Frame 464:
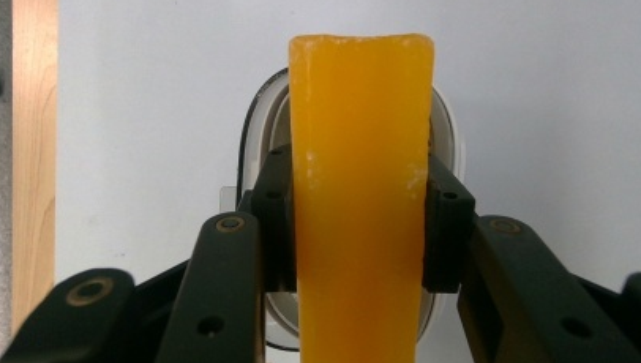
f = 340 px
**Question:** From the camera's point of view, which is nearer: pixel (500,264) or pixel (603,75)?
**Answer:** Pixel (500,264)

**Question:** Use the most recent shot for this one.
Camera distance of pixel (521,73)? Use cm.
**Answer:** 16.8 centimetres

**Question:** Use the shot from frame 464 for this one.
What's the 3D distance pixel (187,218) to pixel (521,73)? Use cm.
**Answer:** 20.5 centimetres

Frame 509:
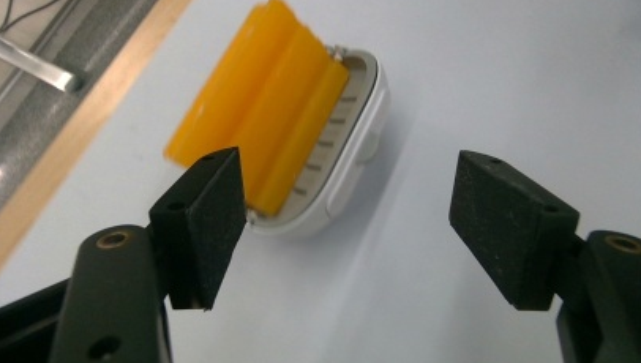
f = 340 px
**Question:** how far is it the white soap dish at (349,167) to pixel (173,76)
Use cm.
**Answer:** 19.9 centimetres

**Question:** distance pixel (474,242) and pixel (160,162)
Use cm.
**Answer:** 25.6 centimetres

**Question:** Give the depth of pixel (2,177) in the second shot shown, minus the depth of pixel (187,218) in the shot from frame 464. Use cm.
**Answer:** 106.0 centimetres

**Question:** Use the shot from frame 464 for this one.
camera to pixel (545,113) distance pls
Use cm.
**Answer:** 16.7 centimetres

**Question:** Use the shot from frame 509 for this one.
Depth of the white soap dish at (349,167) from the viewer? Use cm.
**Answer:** 20.9 centimetres

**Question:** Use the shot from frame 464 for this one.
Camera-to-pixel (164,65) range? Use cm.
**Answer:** 21.1 centimetres

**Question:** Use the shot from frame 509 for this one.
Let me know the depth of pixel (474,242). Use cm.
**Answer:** 9.8 centimetres

